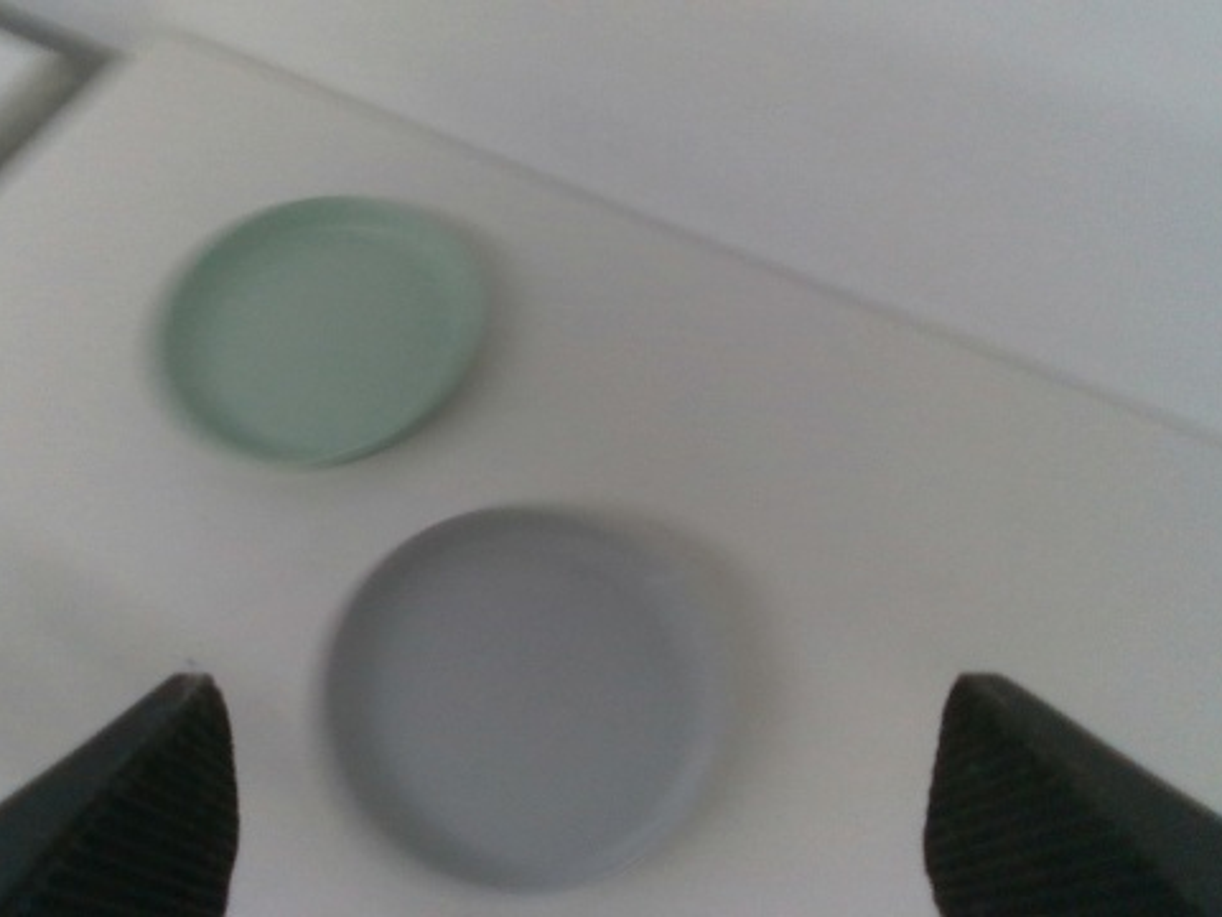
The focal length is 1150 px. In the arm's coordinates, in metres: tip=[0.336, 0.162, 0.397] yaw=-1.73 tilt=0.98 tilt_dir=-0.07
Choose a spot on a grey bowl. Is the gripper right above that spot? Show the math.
Grey bowl: pixel (523, 686)
Where the gripper would land: below the picture
Offset right in the picture ~ -0.055 m
Offset up in the picture ~ 0.182 m
Picture right, in the arm's axes = (cos(yaw), sin(yaw)) = (cos(-1.73), sin(-1.73)) = (-0.159, -0.987)
Picture up, in the arm's axes = (-sin(yaw), cos(yaw)) = (0.987, -0.159)
Move = offset right * picture right + offset up * picture up = -0.055 * (-0.159, -0.987) + 0.182 * (0.987, -0.159) = (0.188, 0.025) m
Target = tip + move = (0.336, 0.162) + (0.188, 0.025) = (0.524, 0.187) m
Distance to move = sqrt(0.188**2 + 0.025**2) = 0.190 m
Lined up (within 0.02 m)? 0.190 >= 0.02, so no
